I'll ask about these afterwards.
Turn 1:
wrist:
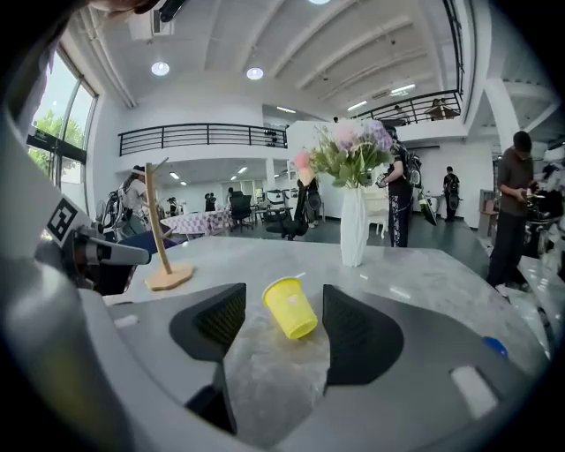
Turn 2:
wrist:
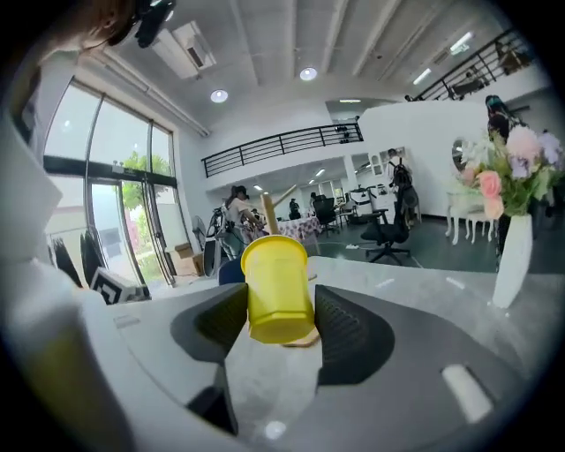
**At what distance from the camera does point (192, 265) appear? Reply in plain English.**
From the viewpoint of this photo, point (192, 265) is 2.63 meters away.

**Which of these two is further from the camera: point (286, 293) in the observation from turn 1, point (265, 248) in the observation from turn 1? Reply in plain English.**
Looking at point (286, 293) in the observation from turn 1 and point (265, 248) in the observation from turn 1, the one further back is point (265, 248) in the observation from turn 1.

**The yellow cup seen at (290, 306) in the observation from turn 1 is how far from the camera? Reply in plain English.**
The z-distance from the camera to the yellow cup seen at (290, 306) in the observation from turn 1 is 0.18 meters.

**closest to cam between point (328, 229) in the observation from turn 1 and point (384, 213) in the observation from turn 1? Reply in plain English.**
From the camera's viewpoint, the closer of point (328, 229) in the observation from turn 1 and point (384, 213) in the observation from turn 1 is point (384, 213) in the observation from turn 1.

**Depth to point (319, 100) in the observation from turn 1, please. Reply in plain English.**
Relative to the camera, point (319, 100) in the observation from turn 1 sits at a depth of 5.69 meters.

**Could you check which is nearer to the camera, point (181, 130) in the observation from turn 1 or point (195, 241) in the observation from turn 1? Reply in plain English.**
Between point (181, 130) in the observation from turn 1 and point (195, 241) in the observation from turn 1, the one that comes first in depth is point (195, 241) in the observation from turn 1.

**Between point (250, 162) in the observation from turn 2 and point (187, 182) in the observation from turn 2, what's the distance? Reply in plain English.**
The segment joining point (250, 162) in the observation from turn 2 and point (187, 182) in the observation from turn 2 has a length of 2.23 meters.

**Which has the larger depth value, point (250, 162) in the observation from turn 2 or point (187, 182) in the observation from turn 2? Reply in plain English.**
As for point (250, 162) in the observation from turn 2 and point (187, 182) in the observation from turn 2, the farther away is point (250, 162) in the observation from turn 2.

